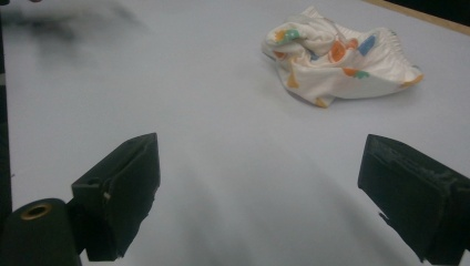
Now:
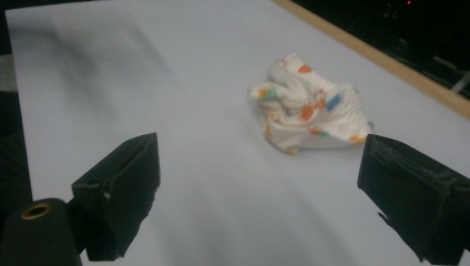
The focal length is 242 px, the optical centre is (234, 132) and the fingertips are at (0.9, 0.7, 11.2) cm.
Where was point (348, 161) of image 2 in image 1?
[396, 109]
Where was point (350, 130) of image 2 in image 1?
[392, 75]
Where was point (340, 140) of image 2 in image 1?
[385, 80]
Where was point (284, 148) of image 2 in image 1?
[313, 100]
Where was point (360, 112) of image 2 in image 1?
[401, 56]
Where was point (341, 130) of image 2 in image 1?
[382, 75]
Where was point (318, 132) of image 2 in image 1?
[355, 72]
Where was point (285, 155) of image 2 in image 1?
[314, 109]
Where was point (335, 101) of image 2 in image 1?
[369, 43]
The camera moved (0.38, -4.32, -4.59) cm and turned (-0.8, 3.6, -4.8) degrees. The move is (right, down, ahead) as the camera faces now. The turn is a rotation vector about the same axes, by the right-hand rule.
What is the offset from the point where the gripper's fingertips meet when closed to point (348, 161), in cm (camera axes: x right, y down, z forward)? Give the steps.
Same point in image 1: (396, 109)
Lens distortion: small
With the camera's turn undone = (396, 109) rotated by (0.8, -3.6, 4.8) degrees = (376, 119)
Disparity in y = 119 - 161 = -42 px
Pixels from centre = 119 - 132 = -13 px
Depth = (focal length · move down - pixels from centre · move ahead) / disparity = (242 · (-4.32) - (-13) · (-4.59)) / (-42) = (-1045.44 - 59.67) / (-42) = -1105.11 / (-42) = 26.3 cm
Right of the camera = (x - centre x) · depth / focal length = (348 - 234) · 26.3 / 242 = 12.4 cm
Down from the camera = (y - centre y) · depth / focal length = (161 - 132) · 26.3 / 242 = 3.2 cm
Offset = (right, down, depth) - fingertips = (12.4, 3.2, 26.3) - (0.9, 0.7, 11.2) = (11.5, 2.5, 15.1) cm
If I closed now, would that point be between the fingertips? no
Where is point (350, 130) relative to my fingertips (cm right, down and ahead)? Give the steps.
Same point in image 1: (392, 75)
Lens distortion: small
With the camera's turn undone = (392, 75) rotated by (0.8, -3.6, 4.8) degrees = (376, 86)
Disparity in y = 86 - 130 = -44 px
Pixels from centre = 86 - 132 = -46 px
Depth = (focal length · move down - pixels from centre · move ahead) / disparity = (242 · (-4.32) - (-46) · (-4.59)) / (-44) = (-1045.44 - 211.14) / (-44) = -1256.58 / (-44) = 28.6 cm
Right of the camera = (x - centre x) · depth / focal length = (350 - 234) · 28.6 / 242 = 13.7 cm
Down from the camera = (y - centre y) · depth / focal length = (130 - 132) · 28.6 / 242 = -0.2 cm
Offset = (right, down, depth) - fingertips = (13.7, -0.2, 28.6) - (0.9, 0.7, 11.2) = (12.8, -0.9, 17.4) cm
If I closed now, would that point be between the fingertips? no
